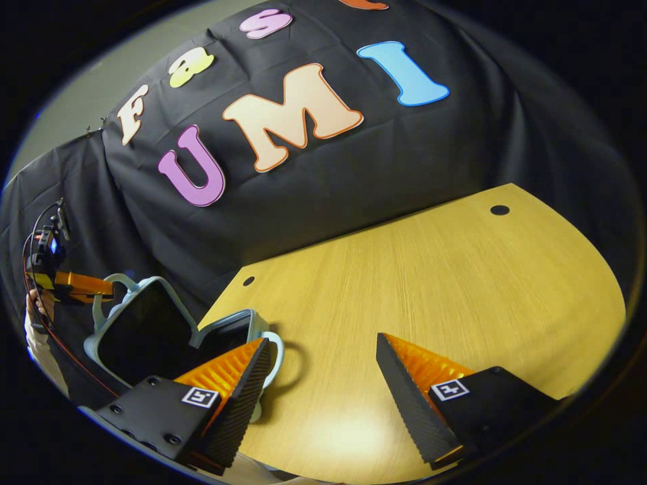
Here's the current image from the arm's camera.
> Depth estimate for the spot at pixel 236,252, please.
81.6 centimetres
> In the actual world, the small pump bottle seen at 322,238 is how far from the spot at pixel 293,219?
small pump bottle not visible
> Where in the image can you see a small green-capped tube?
can't see any small green-capped tube
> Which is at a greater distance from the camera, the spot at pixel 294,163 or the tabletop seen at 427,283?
the spot at pixel 294,163
